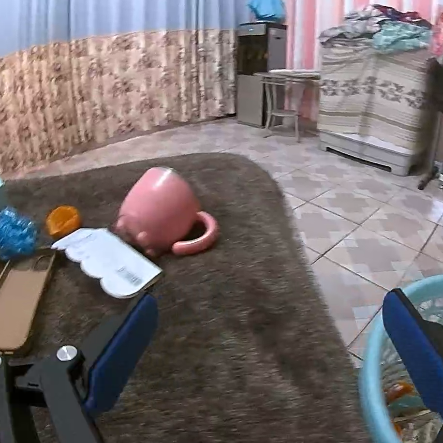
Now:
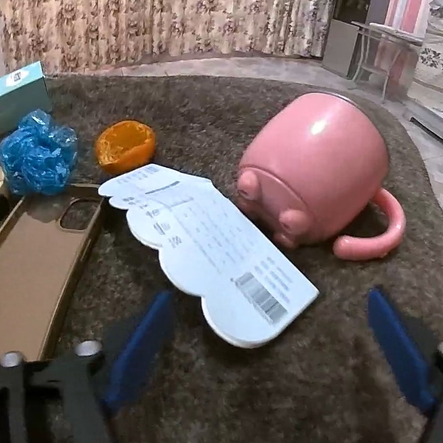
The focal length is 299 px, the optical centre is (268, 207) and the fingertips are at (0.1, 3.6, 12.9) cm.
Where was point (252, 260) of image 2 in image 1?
[125, 260]
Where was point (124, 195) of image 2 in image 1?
[64, 244]
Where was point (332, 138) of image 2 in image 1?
[158, 191]
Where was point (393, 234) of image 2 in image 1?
[206, 236]
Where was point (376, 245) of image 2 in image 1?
[194, 243]
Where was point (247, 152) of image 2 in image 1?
[121, 209]
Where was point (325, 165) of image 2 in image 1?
[156, 206]
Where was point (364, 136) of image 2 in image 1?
[171, 185]
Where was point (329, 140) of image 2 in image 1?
[157, 193]
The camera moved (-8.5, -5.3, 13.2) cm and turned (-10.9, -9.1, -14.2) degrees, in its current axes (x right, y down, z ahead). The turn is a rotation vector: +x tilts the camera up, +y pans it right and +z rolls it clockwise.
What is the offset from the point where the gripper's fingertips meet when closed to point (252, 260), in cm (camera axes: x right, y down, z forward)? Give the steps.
Match in image 1: (125, 260)
Lens distortion: significant, but it mostly cancels in the depth
With the camera's turn undone = (125, 260) rotated by (10.9, 9.1, 14.2) degrees = (179, 173)
Parallax in y = 173 − 260 = -87 px
Pixels from centre = 173 − 207 = -34 px
Depth = (focal length × move down − pixels from centre × move ahead) ÷ parallax = (299 × (-5.3) − (-34) × 13.2) ÷ (-87) = (-1584.7 − (-448.8)) ÷ (-87) = -1135.9 ÷ (-87) = 13.1 cm
Right of the camera = (x − centre x) × depth ÷ focal length = (252 − 268) × 13.1 ÷ 299 = -0.7 cm
Down from the camera = (y − centre y) × depth ÷ focal length = (260 − 207) × 13.1 ÷ 299 = 2.3 cm
From the fingertips = (right, down, depth) − fingertips = (-0.7, 2.3, 13.1) − (0.1, 3.6, 12.9) = (-0.8, -1.3, 0.2) cm
Between the fingers? maybe
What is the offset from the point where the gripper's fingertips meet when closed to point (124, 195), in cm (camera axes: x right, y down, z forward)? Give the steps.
Match in image 1: (64, 244)
Lens distortion: significant, but it mostly cancels in the depth
With the camera's turn undone = (64, 244) rotated by (10.9, 9.1, 14.2) degrees = (130, 145)
Parallax in y = 145 − 195 = -50 px
Pixels from centre = 145 − 207 = -62 px
Depth = (focal length × move down − pixels from centre × move ahead) ÷ parallax = (299 × (-5.3) − (-62) × 13.2) ÷ (-50) = (-1584.7 − (-818.4)) ÷ (-50) = -766.3 ÷ (-50) = 15.3 cm
Right of the camera ≈ -8.1 cm
Down from the camera ≈ -0.6 cm
From the fingertips = (right, down, depth) − fingertips = (-8.1, -0.6, 15.3) − (0.1, 3.6, 12.9) = (-8.2, -4.2, 2.4) cm
Between the fingers? no
